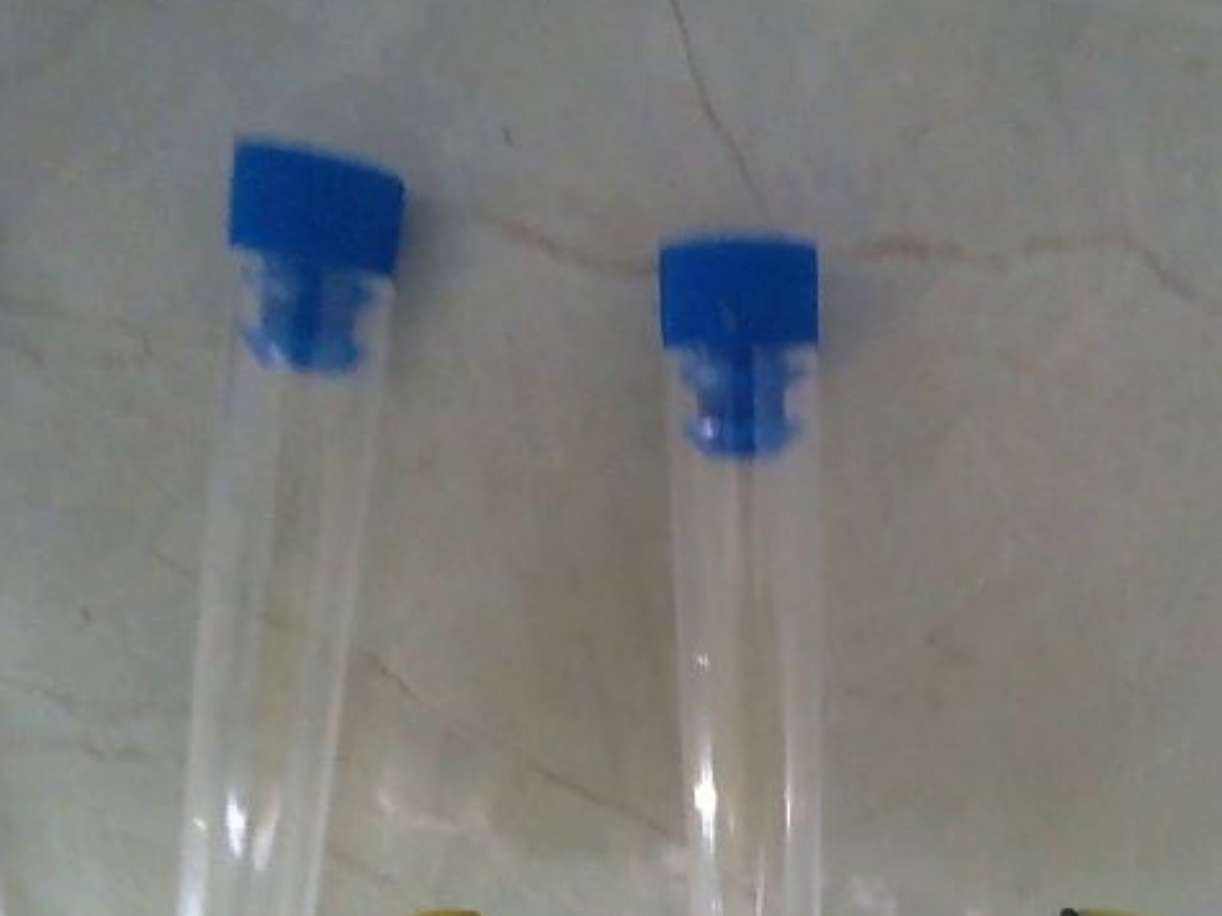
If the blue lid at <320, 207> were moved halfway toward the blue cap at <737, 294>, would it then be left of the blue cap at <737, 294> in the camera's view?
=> yes
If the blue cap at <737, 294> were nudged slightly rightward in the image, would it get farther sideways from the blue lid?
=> yes
